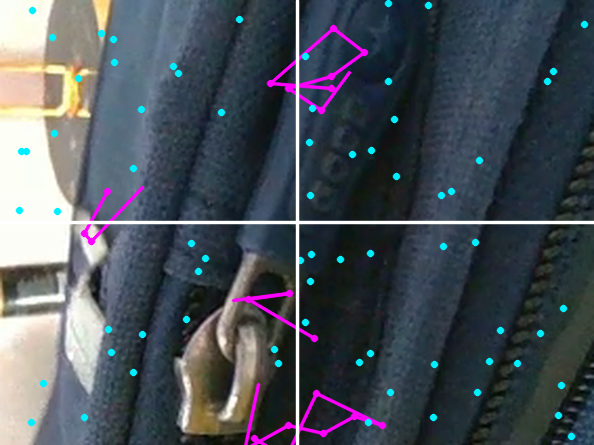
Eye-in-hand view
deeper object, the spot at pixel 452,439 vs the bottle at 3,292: The bottle at 3,292
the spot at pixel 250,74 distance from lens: 3 inches
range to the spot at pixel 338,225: 3 inches
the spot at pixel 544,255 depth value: 3 inches
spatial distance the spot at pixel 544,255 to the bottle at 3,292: 21 inches
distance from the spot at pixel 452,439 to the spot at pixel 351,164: 1 inch
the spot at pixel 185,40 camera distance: 3 inches
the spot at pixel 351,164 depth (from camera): 3 inches
